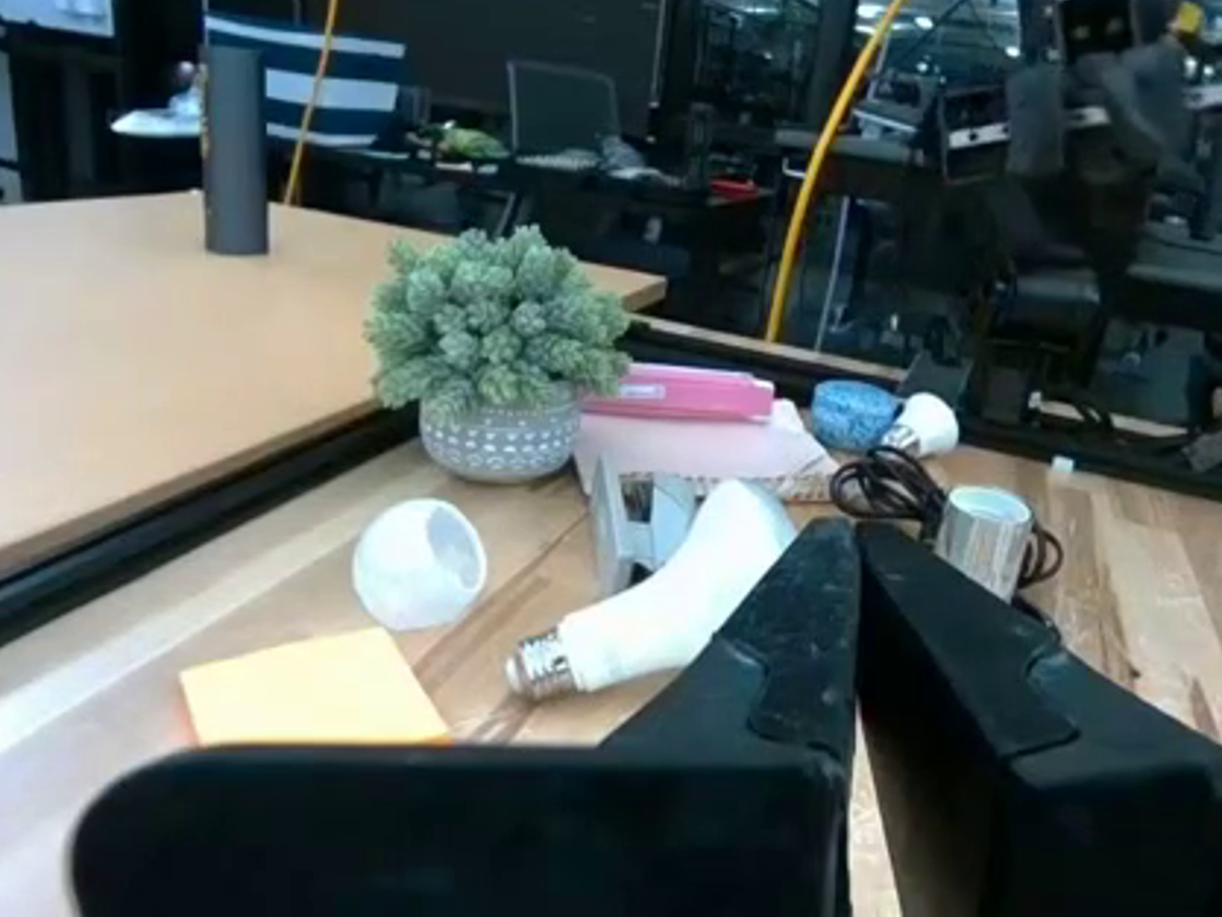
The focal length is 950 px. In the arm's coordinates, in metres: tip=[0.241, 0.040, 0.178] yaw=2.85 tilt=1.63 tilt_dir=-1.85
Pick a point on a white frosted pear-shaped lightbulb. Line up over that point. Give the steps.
White frosted pear-shaped lightbulb: pixel (640, 634)
Going straight down, the gripper lands: below the image
Offset right in the image: about -0.032 m
Offset up in the image: about 0.240 m
Image right, in the arm's axes = (cos(yaw), sin(yaw)) = (cos(2.85), sin(2.85)) = (-0.958, 0.287)
Image up, in the arm's axes = (-sin(yaw), cos(yaw)) = (-0.287, -0.958)
Move = offset right * image right + offset up * image up = -0.032 * (-0.958, 0.287) + 0.240 * (-0.287, -0.958) = (-0.038, -0.239) m
Target = tip + move = (0.241, 0.040) + (-0.038, -0.239) = (0.203, -0.199) m
Length of the move = sqrt((-0.038)^2 + (-0.239)^2) = 0.242 m
Lined up before the move (within 0.02 m)? 0.242 >= 0.02, so no
